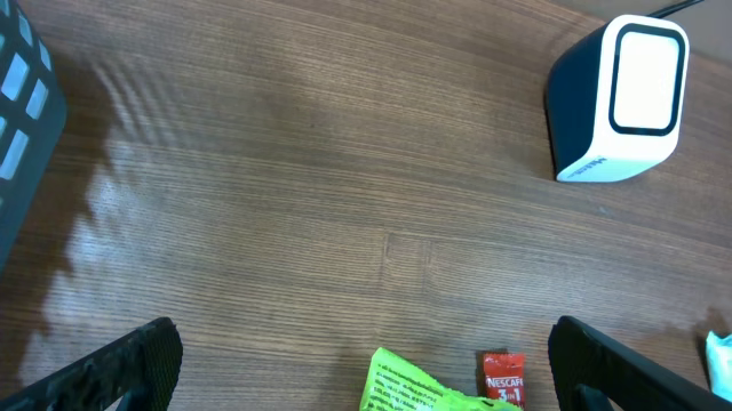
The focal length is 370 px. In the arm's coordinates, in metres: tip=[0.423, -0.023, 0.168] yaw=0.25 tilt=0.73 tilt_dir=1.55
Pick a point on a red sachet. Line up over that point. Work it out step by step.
Red sachet: at (501, 365)
Spot straight below the gripper: (304, 311)
Error right in the picture ≈ 0.154 m
Error up in the picture ≈ -0.039 m
Picture right, in the arm's axes = (cos(yaw), sin(yaw)) = (cos(0.25), sin(0.25)) = (0.969, 0.247)
Picture up, in the arm's axes = (-sin(yaw), cos(yaw)) = (-0.247, 0.969)
Move = error right × picture right + error up × picture up = 0.154 × (0.969, 0.247) + (-0.039) × (-0.247, 0.969) = (0.159, 0.000) m
Target = tip + move = (0.423, -0.023) + (0.159, 0.000) = (0.582, -0.023) m
Length of the move = √(0.159² + 0.000²) = 0.159 m
Already lined up (within 0.02 m)? 0.159 ≥ 0.02, so no
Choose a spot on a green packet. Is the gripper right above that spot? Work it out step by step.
Green packet: at (403, 389)
Spot straight below the gripper: (304, 311)
Error right in the picture ≈ 0.065 m
Error up in the picture ≈ -0.049 m
Picture right, in the arm's axes = (cos(yaw), sin(yaw)) = (cos(0.25), sin(0.25)) = (0.969, 0.247)
Picture up, in the arm's axes = (-sin(yaw), cos(yaw)) = (-0.247, 0.969)
Move = error right × picture right + error up × picture up = 0.065 × (0.969, 0.247) + (-0.049) × (-0.247, 0.969) = (0.075, -0.031) m
Target = tip + move = (0.423, -0.023) + (0.075, -0.031) = (0.498, -0.054) m
Length of the move = √(0.075² + (-0.031)²) = 0.081 m
Lined up (within 0.02 m)? 0.081 ≥ 0.02, so no
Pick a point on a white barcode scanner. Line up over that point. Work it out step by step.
White barcode scanner: at (615, 83)
Spot straight below the gripper: (304, 311)
Error right in the picture ≈ 0.227 m
Error up in the picture ≈ 0.177 m
Picture right, in the arm's axes = (cos(yaw), sin(yaw)) = (cos(0.25), sin(0.25)) = (0.969, 0.247)
Picture up, in the arm's axes = (-sin(yaw), cos(yaw)) = (-0.247, 0.969)
Move = error right × picture right + error up × picture up = 0.227 × (0.969, 0.247) + 0.177 × (-0.247, 0.969) = (0.176, 0.228) m
Target = tip + move = (0.423, -0.023) + (0.176, 0.228) = (0.599, 0.205) m
Length of the move = √(0.176² + 0.228²) = 0.288 m
Already lined up (within 0.02 m)? 0.288 ≥ 0.02, so no
